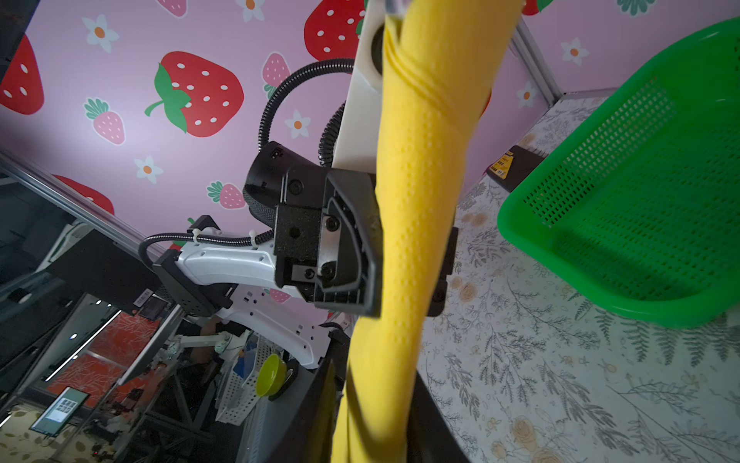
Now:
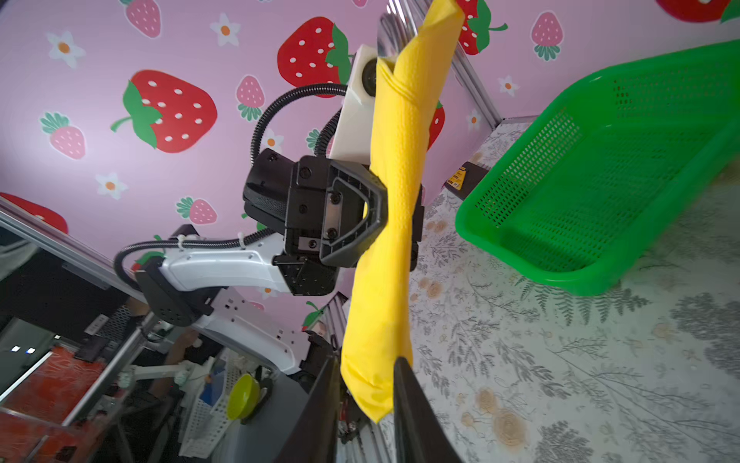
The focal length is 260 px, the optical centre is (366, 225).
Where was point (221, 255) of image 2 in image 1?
[233, 253]
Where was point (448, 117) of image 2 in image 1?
[494, 94]
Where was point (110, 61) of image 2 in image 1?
[141, 44]
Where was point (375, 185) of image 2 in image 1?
moved
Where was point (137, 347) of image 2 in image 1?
[178, 319]
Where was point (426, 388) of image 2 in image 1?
[452, 404]
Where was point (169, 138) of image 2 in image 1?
[198, 122]
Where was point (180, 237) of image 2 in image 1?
[195, 232]
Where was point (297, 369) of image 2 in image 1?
[316, 366]
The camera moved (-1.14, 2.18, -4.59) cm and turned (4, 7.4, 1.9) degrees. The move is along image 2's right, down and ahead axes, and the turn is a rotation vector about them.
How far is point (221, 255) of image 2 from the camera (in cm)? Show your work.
Same point in image 1: (233, 253)
Lens distortion: small
Without the rotation = (233, 253) rotated by (-4, -7.4, -1.9) degrees = (187, 280)
Disparity in x = 187 - 221 = -34 px
Pixels from centre = 187 - 366 = -179 px
Depth = (focal length × move right - pixels from centre × move ahead) / disparity = (260 × (-1.14) - (-179) × (-4.59)) / (-34) = (-296.4 - 821.61) / (-34) = -1118.01 / (-34) = 32.9 cm
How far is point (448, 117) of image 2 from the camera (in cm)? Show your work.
Same point in image 1: (494, 94)
Lens distortion: small, but non-square pixels can throw off triangulation
Depth ≈ 79.9 cm
